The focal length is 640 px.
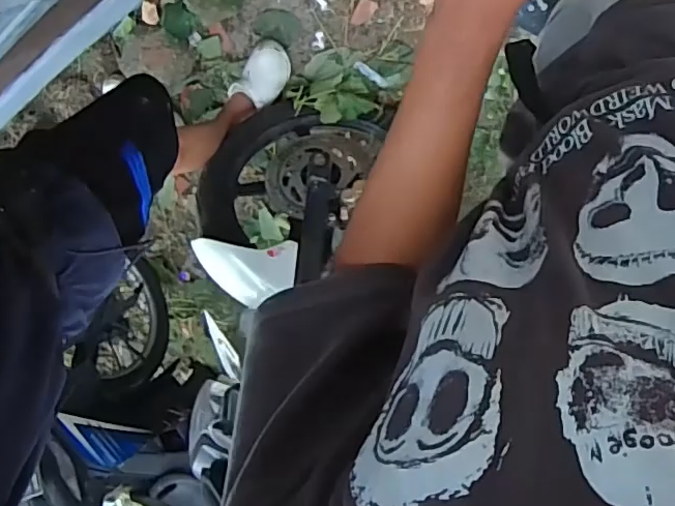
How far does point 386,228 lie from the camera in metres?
0.448

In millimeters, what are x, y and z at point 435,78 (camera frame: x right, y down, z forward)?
(63, -116, 411)

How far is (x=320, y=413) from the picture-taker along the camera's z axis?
1.081 ft

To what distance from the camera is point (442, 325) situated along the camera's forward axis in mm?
293

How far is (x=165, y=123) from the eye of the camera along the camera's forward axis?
1.043 m

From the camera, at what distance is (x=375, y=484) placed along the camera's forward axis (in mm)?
247

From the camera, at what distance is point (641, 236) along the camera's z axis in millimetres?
290

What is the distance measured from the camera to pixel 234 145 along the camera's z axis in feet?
4.678

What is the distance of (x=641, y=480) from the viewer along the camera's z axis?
0.192 m

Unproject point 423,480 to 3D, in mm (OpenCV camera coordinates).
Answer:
(28, 87, 232)

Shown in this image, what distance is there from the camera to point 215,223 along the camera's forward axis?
1.312 metres

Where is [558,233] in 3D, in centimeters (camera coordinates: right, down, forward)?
(11.6, -1.0, 32.2)
